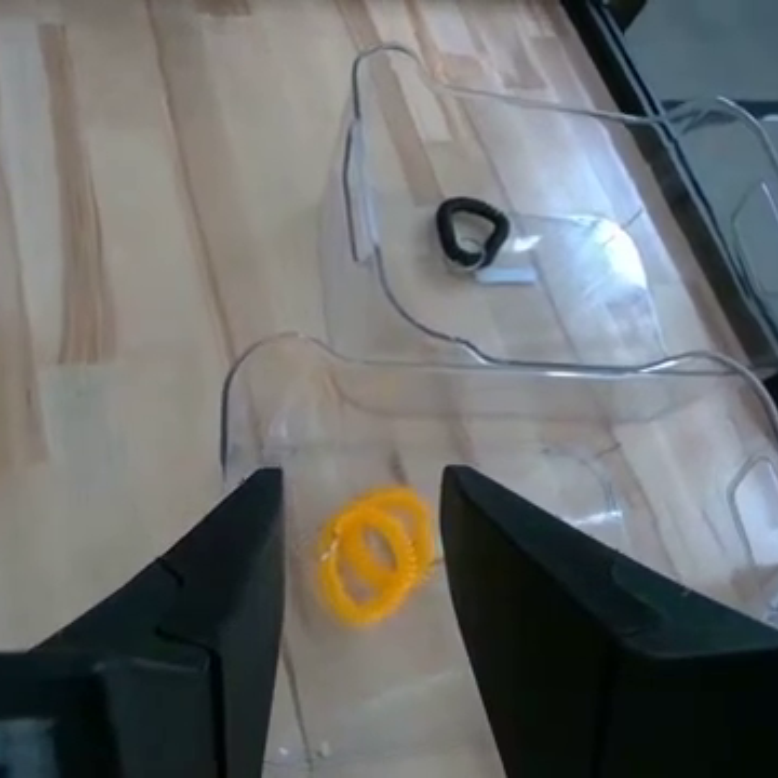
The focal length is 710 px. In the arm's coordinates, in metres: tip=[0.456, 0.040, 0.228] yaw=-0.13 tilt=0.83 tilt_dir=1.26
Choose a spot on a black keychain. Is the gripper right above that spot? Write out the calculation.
Black keychain: pixel (470, 230)
Where the gripper would land: (231, 651)
Offset right in the picture ≈ 0.139 m
Offset up in the picture ≈ 0.257 m
Picture right, in the arm's axes = (cos(yaw), sin(yaw)) = (cos(-0.13), sin(-0.13)) = (0.992, -0.130)
Picture up, in the arm's axes = (-sin(yaw), cos(yaw)) = (0.130, 0.992)
Move = offset right × picture right + offset up × picture up = 0.139 × (0.992, -0.130) + 0.257 × (0.130, 0.992) = (0.171, 0.237) m
Goal = tip + move = (0.456, 0.040) + (0.171, 0.237) = (0.627, 0.277) m
Length of the move = √(0.171² + 0.237²) = 0.292 m
Lined up (within 0.02 m)? 0.292 ≥ 0.02, so no
